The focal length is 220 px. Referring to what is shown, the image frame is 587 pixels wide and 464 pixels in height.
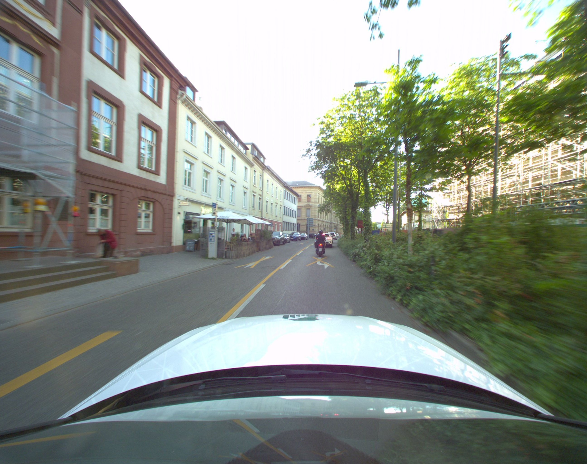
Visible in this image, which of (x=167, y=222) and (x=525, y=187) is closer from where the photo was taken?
(x=167, y=222)

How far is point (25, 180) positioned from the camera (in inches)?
258

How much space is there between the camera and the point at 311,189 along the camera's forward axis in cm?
7128

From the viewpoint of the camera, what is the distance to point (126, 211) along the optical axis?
34.7ft

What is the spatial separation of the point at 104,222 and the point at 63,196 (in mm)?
3922

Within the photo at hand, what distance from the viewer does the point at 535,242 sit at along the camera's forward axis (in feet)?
18.4

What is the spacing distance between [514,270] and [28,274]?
10.9 m

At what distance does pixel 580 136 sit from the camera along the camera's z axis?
7.28 ft

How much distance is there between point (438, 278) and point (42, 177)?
10659 millimetres

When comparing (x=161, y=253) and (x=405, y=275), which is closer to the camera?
(x=405, y=275)

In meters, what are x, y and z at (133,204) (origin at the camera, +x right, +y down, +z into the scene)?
(-8.21, -1.28, 11.00)

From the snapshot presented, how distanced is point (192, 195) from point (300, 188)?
5797 centimetres

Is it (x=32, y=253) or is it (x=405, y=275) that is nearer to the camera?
(x=405, y=275)

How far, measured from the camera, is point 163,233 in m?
13.2

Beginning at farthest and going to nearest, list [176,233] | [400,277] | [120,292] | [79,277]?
[176,233], [79,277], [120,292], [400,277]

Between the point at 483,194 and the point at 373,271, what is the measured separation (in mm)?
4353

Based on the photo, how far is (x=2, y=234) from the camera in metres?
6.30

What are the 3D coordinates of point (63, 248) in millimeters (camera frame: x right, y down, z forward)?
(-6894, 526, 6472)

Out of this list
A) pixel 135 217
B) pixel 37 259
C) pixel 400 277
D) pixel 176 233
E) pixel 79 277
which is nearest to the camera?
pixel 400 277

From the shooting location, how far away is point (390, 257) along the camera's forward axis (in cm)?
678

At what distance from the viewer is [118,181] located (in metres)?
9.98

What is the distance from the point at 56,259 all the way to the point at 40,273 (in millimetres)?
1900

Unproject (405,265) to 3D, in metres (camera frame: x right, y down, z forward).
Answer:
(2.55, 0.80, 5.18)
